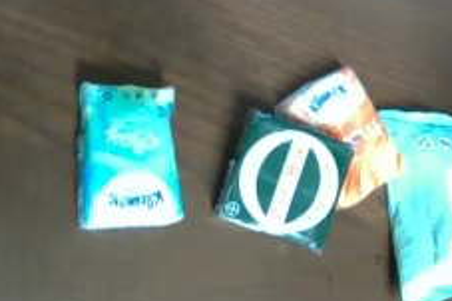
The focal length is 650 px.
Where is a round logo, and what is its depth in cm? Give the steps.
Position in the image: (307, 148)
Edge pixels: (273, 135), (304, 228)
Apparent span = √((304 − 273)² + (228 − 135)²) = 98 px
Actual span ≈ 5.4 cm
Depth = focal length × actual span ÷ apparent span = 650 × 5.4 ÷ 98 = 35.8 cm
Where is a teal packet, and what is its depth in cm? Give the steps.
Position in the image: (130, 180)
Edge pixels: (130, 86), (130, 226)
Apparent span = 226 − 86 = 140 px
Actual span ≈ 7.2 cm
Depth = focal length × actual span ÷ apparent span = 650 × 7.2 ÷ 140 = 33.4 cm
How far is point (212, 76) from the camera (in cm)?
39.7
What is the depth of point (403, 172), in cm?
39.7
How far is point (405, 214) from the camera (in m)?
0.387
